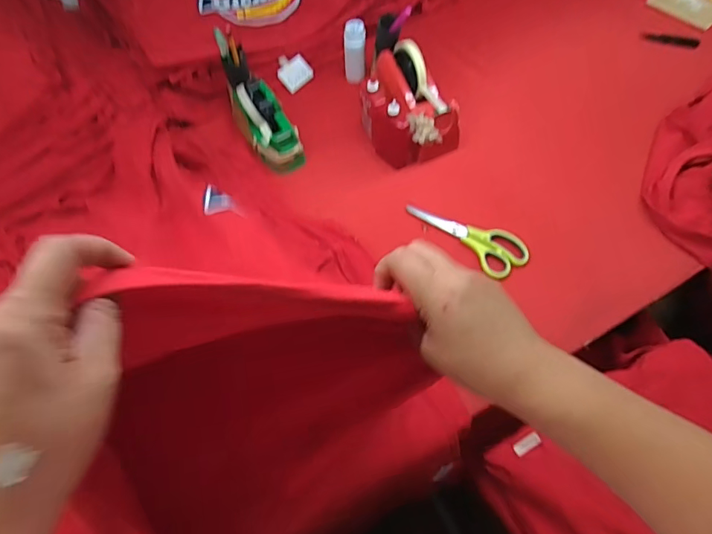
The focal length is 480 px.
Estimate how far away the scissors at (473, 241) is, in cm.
71.4
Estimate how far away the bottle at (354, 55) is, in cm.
84.4
